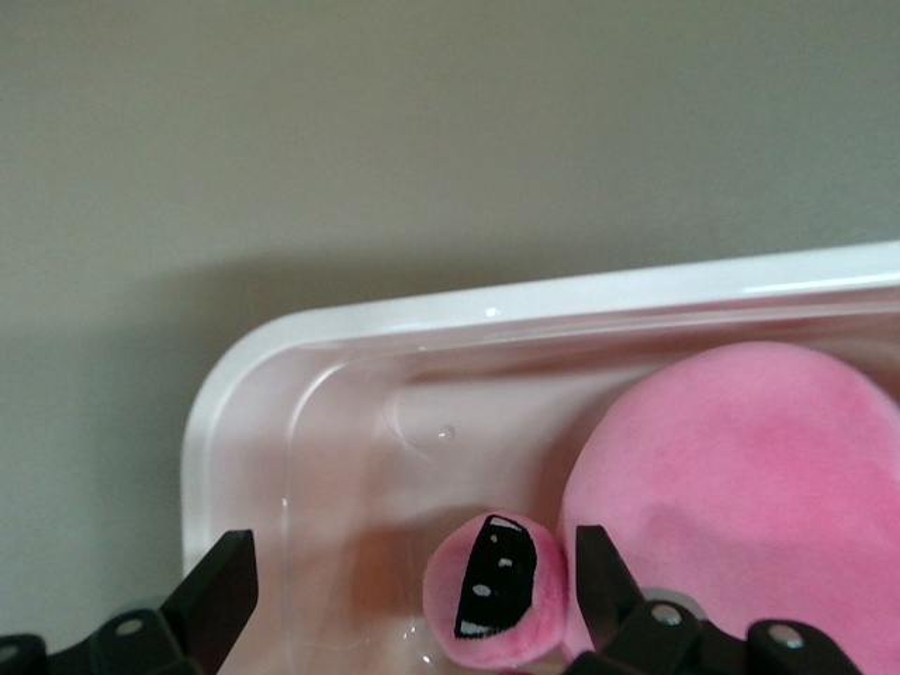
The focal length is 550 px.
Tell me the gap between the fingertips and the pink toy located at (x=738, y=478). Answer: Approximately 11.6cm
